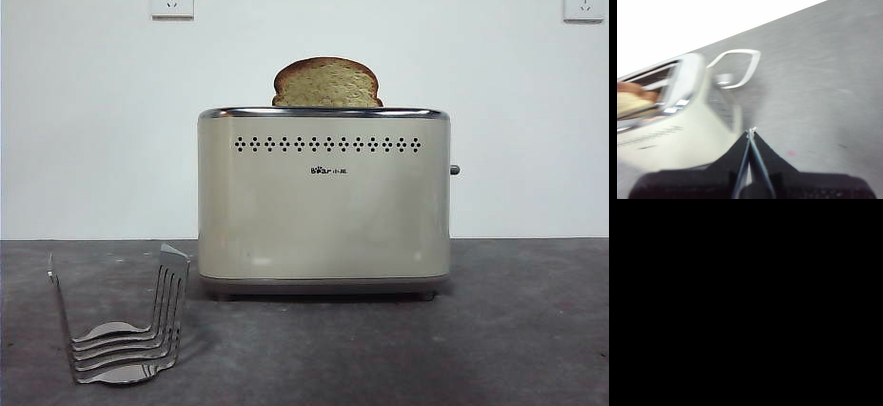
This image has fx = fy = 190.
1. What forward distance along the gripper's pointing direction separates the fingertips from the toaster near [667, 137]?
5 in
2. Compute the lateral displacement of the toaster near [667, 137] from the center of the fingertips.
left 5 in
